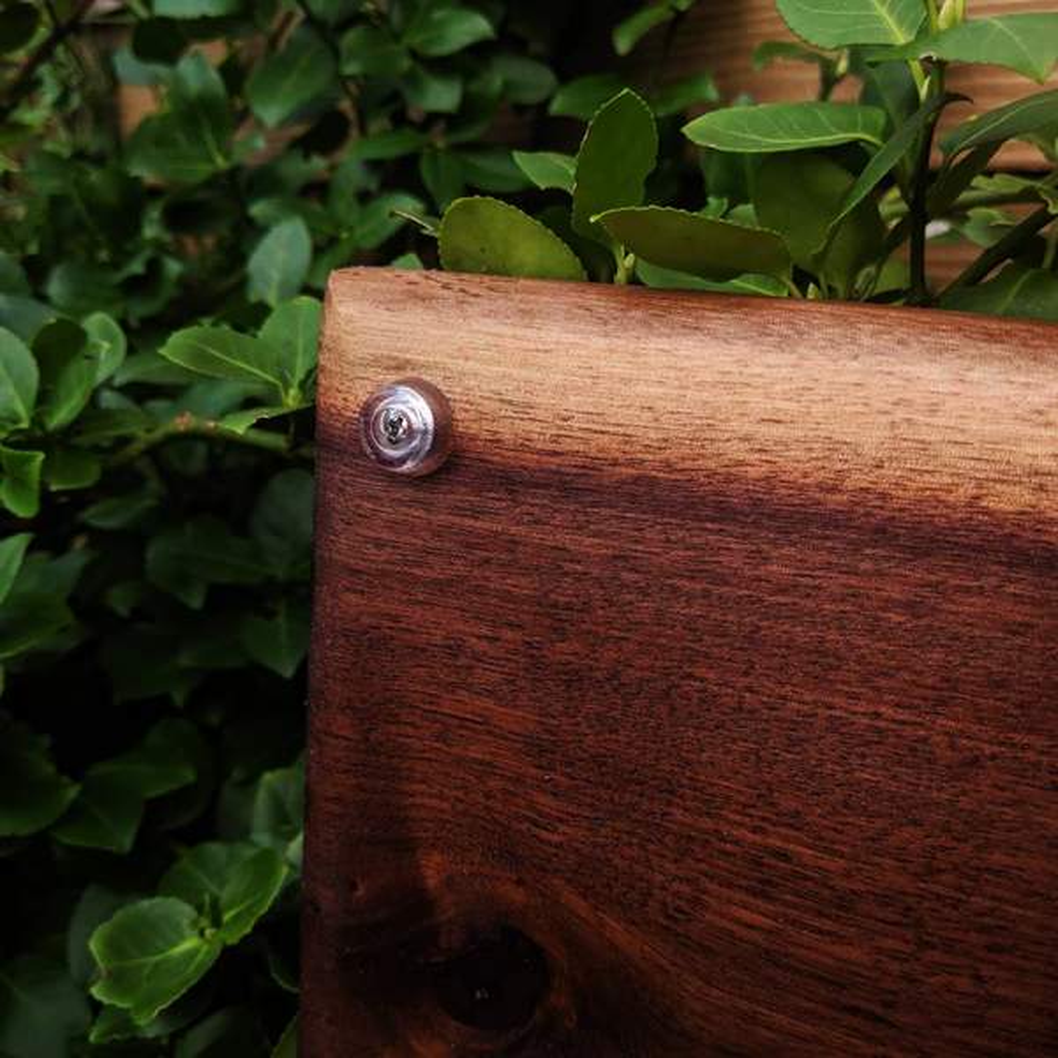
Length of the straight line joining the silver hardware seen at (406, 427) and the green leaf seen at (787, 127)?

Around 11.6 cm

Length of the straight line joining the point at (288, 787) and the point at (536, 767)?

Around 17.5 cm

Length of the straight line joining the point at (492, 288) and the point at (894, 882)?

Around 14.9 cm

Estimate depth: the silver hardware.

Around 29.5 cm

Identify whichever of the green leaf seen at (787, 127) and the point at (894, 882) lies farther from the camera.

The green leaf seen at (787, 127)

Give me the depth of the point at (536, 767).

Around 30.8 cm

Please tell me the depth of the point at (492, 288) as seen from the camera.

Around 30.7 cm

